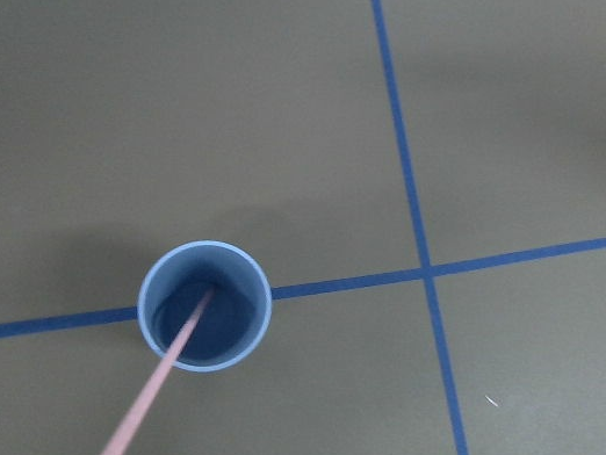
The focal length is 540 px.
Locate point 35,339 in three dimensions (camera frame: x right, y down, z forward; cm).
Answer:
(-19.5, 8.2, 40.3)

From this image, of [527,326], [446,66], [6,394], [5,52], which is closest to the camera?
[6,394]

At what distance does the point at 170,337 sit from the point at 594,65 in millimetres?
515

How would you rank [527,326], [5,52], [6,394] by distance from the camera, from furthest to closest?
1. [527,326]
2. [5,52]
3. [6,394]

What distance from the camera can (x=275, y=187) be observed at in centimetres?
46.5

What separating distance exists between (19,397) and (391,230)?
0.317m

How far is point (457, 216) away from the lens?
1.624 feet

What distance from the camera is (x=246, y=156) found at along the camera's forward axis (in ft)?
1.528

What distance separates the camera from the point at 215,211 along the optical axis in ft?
1.477

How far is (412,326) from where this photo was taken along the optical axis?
1.521 ft

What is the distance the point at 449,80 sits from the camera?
524 millimetres

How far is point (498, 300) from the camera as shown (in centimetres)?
48.6

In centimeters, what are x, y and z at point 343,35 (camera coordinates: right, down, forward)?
(3.8, -18.4, 51.0)

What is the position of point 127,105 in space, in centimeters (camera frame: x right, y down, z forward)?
(-14.6, -10.2, 45.4)

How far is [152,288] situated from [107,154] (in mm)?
149

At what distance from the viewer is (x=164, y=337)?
0.417 m

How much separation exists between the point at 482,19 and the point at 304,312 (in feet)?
1.172

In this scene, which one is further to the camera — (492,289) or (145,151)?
(492,289)

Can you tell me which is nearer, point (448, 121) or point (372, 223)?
point (372, 223)

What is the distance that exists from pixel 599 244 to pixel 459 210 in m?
0.153

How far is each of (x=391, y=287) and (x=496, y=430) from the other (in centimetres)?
15.2

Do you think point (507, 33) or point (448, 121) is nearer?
point (448, 121)

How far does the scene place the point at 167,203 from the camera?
44.4 centimetres
